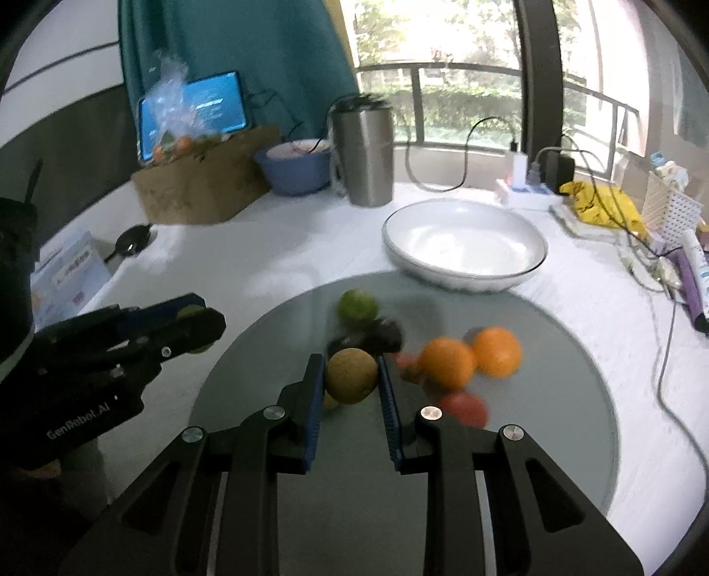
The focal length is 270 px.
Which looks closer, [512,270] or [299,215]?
[512,270]

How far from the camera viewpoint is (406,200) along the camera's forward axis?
41.1 centimetres

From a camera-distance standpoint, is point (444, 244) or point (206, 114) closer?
point (444, 244)

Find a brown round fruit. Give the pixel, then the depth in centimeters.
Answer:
(351,375), 10.4 centimeters

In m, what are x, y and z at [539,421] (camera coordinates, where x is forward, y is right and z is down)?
(0.129, 0.122, 0.085)

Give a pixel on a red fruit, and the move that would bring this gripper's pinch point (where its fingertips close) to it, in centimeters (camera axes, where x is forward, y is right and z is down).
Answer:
(463,408), offset (-0.1, 6.0, 2.8)

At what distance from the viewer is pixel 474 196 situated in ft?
1.328

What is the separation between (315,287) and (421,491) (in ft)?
0.661

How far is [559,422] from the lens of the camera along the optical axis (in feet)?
0.407

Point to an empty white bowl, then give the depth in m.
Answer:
(465, 244), 0.285 m

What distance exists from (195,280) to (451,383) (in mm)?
305

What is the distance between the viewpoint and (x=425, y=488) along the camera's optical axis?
0.384 ft

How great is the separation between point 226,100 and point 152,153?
0.201 metres

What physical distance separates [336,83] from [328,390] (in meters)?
0.456

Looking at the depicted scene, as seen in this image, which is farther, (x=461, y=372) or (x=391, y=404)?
(x=461, y=372)

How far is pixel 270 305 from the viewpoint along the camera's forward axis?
25.3cm

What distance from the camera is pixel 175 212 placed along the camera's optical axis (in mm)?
440

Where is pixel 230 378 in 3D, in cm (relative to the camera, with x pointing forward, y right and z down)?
(19.2, -9.4, 7.0)

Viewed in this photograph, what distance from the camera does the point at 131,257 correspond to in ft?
1.294

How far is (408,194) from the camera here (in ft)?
1.408
